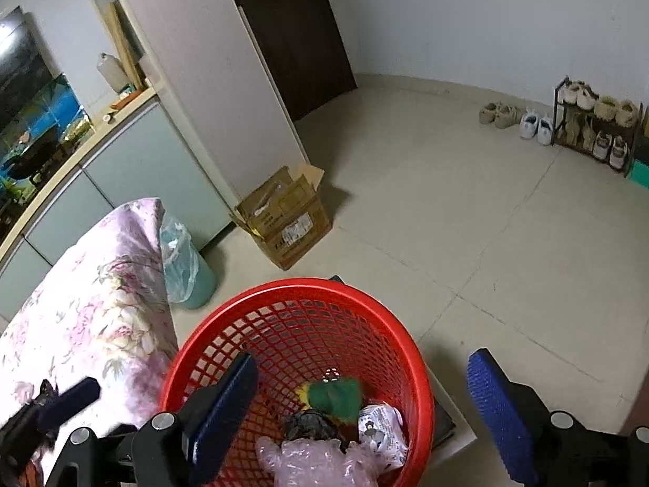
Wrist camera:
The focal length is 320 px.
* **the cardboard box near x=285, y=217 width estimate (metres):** 0.306
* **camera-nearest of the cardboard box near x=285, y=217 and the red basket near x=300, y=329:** red basket
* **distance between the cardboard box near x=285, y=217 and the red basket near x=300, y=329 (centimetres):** 85.9
